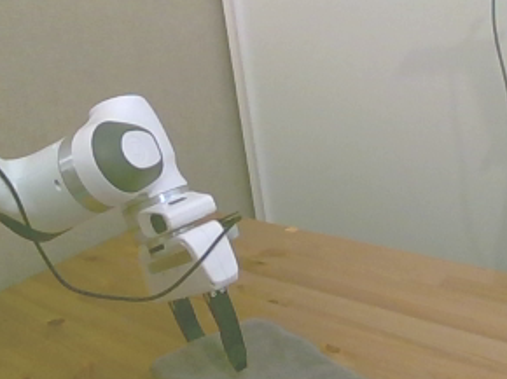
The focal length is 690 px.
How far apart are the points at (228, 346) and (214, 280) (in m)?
0.09
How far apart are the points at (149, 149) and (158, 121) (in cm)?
8.1
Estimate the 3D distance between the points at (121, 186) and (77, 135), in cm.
7.5
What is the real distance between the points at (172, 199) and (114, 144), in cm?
11.7
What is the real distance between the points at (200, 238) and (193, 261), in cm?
3.3
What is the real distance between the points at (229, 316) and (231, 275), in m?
0.06
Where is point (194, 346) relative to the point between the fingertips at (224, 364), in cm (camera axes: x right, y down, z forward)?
-4.0, -1.2, 3.0
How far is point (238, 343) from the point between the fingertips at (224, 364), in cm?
5.7
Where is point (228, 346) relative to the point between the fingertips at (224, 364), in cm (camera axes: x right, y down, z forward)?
0.8, -3.6, -4.7
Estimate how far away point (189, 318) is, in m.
0.87
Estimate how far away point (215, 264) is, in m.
0.76
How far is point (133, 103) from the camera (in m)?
0.83
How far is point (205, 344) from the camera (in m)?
0.87
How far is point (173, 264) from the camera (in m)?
0.83
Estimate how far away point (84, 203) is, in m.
0.74
